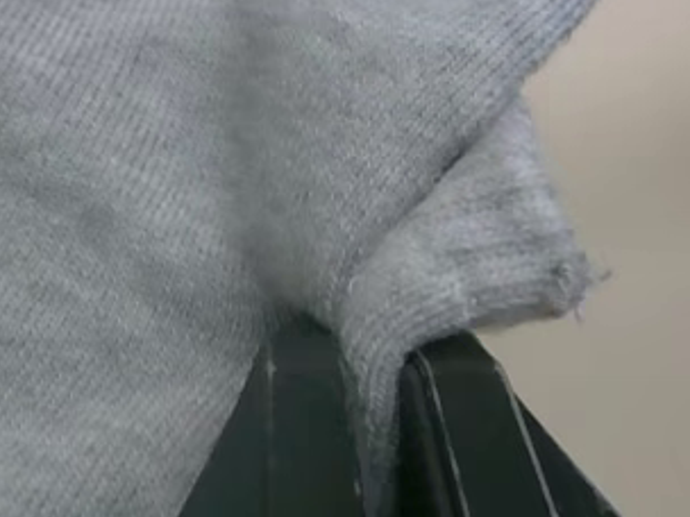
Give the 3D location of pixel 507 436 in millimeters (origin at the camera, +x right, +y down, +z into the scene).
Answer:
(12, 14, 71)

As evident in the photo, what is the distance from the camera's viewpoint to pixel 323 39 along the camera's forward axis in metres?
0.094

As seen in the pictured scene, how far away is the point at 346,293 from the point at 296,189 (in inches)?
0.54

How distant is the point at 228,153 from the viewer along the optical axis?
0.097m

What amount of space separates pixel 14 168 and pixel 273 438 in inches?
1.88

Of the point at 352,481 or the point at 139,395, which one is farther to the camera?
the point at 139,395

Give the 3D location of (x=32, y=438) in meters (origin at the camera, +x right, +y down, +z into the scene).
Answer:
(-0.031, 0.018, 0.087)

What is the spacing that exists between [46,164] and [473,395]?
5.4 centimetres

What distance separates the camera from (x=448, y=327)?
0.259 ft

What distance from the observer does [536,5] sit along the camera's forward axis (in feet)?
0.302

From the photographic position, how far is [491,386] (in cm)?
7.4

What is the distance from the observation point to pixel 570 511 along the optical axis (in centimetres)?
6.6

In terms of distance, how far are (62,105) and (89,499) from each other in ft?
0.143

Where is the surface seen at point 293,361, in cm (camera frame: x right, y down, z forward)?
(-0.4, 0.9, 7.4)

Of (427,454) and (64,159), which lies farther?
(64,159)

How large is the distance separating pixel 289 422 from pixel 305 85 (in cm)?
3.9

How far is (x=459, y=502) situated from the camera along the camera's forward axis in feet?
0.216

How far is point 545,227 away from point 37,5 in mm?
62

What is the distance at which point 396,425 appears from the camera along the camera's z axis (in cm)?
7.6

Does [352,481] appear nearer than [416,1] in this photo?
Yes

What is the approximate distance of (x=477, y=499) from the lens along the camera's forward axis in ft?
0.217
